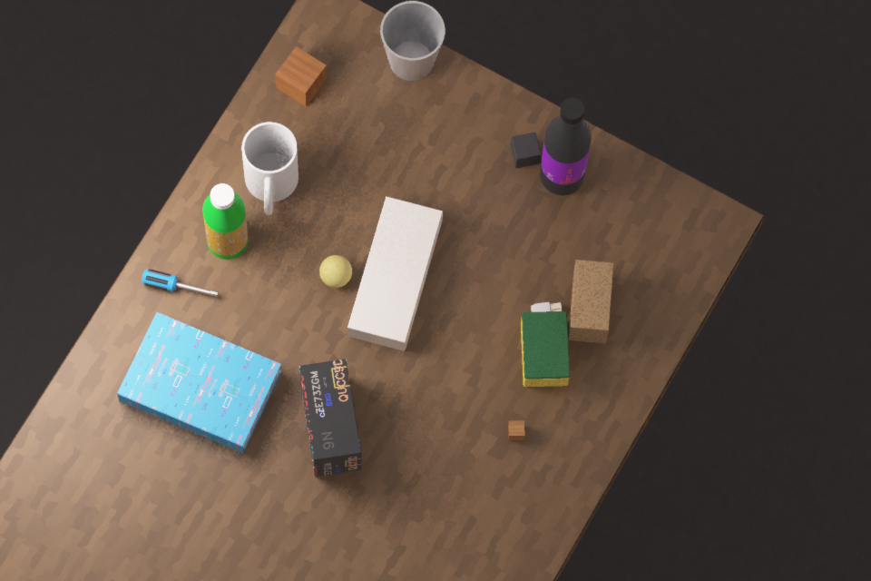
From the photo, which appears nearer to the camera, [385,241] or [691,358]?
[385,241]

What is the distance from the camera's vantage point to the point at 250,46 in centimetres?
531.4

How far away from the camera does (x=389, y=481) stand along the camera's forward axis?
4187 millimetres

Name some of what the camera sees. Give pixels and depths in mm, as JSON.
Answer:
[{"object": "block", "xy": [300, 76], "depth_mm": 4319}]

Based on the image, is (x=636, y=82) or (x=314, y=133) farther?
(x=636, y=82)

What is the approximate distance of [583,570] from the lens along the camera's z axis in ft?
16.513

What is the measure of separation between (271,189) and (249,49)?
112.3cm

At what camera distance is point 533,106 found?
436.4cm

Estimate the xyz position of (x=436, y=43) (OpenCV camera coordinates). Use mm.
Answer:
(2, -331, 4336)

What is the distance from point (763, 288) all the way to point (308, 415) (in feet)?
4.176

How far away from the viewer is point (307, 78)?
14.167 feet

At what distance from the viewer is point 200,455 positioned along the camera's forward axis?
165.11 inches

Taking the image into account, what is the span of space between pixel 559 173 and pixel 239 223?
427mm

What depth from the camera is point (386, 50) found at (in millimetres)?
4303

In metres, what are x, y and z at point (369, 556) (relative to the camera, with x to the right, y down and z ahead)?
(-0.084, 0.340, 4.154)

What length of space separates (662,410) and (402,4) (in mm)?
1078

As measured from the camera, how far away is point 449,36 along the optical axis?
5.327m
